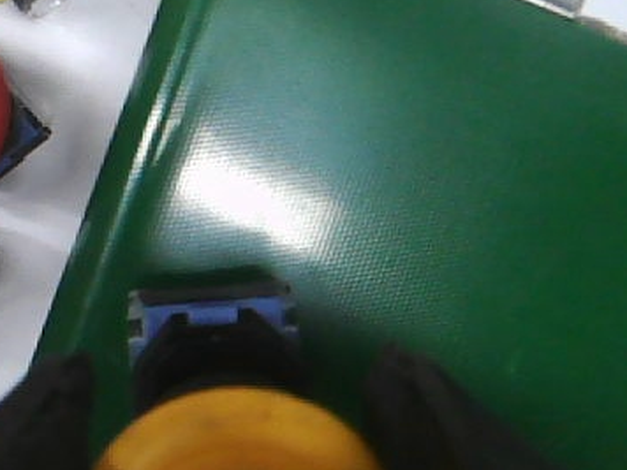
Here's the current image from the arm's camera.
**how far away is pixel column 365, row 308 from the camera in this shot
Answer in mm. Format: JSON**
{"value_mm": 179}

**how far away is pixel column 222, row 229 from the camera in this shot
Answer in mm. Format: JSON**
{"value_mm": 170}

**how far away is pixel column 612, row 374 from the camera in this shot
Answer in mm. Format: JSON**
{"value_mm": 191}

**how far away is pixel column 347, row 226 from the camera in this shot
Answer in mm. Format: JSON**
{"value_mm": 176}

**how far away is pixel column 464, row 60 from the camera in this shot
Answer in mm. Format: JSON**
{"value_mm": 176}

